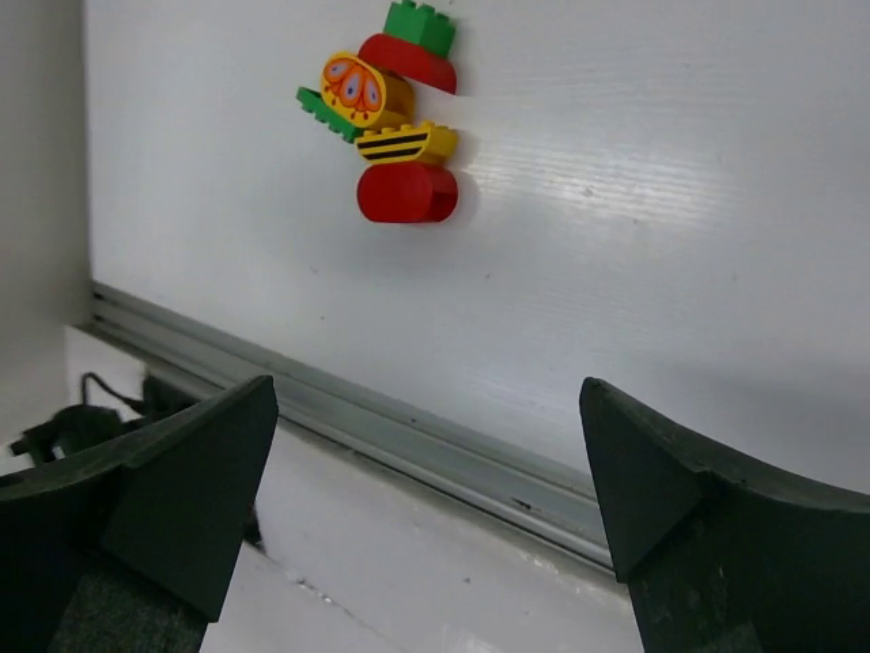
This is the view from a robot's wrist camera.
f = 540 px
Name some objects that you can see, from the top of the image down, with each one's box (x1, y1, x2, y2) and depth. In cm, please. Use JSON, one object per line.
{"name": "green toy block", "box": [383, 0, 455, 58], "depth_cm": 32.3}
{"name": "red toy block", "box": [358, 34, 457, 94], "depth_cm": 33.7}
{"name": "yellow patterned toy block", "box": [321, 52, 415, 129], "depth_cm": 35.2}
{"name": "green toy block", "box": [296, 87, 363, 143], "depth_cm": 37.9}
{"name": "yellow patterned toy block", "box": [355, 121, 458, 166], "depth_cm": 33.0}
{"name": "red toy block", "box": [358, 162, 458, 223], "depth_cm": 34.6}

